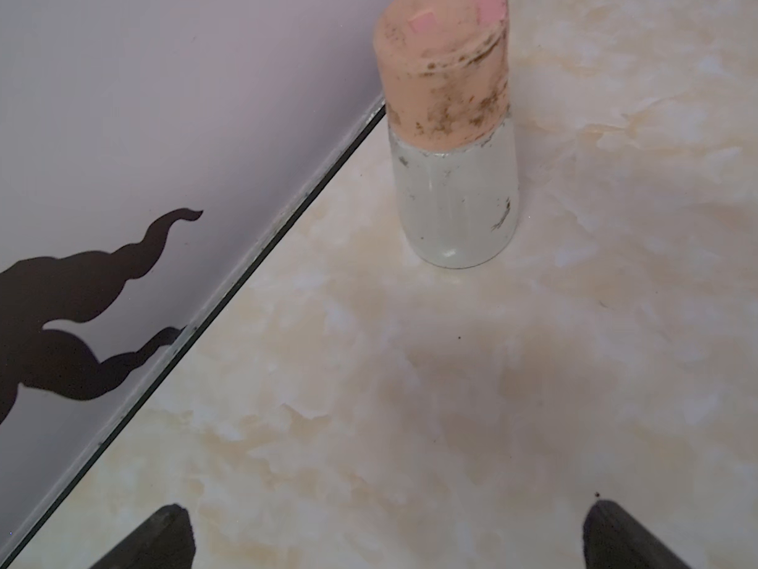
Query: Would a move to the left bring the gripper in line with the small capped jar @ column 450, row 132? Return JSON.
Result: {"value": false}
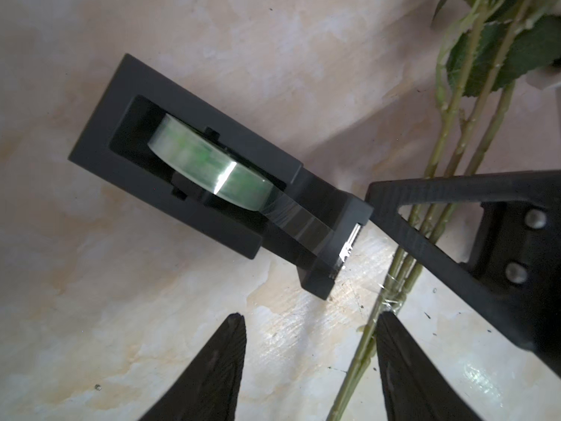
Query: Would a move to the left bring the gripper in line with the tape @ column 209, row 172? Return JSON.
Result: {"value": true}
